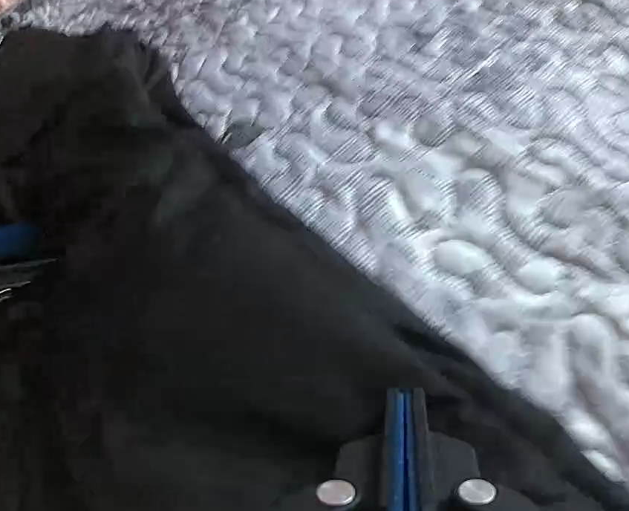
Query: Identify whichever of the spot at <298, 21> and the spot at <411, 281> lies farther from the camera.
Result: the spot at <298, 21>
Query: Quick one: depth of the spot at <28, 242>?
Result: 20.9 centimeters
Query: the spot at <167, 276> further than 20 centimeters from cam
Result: no
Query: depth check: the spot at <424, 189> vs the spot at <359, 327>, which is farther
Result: the spot at <424, 189>
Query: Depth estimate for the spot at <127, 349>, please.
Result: 15.4 centimeters
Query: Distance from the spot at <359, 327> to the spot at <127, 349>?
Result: 8.5 centimeters
